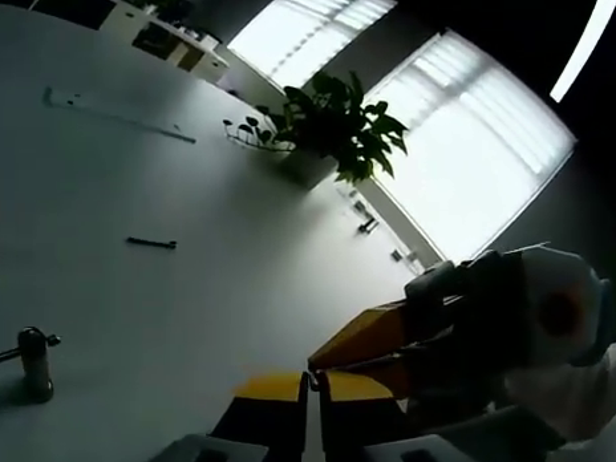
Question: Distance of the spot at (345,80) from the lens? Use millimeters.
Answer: 2539 mm

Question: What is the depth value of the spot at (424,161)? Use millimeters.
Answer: 2281 mm

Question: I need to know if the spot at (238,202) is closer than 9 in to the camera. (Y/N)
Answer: N

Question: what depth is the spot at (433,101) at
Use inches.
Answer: 87.9 in

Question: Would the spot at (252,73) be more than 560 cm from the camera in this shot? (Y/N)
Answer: N

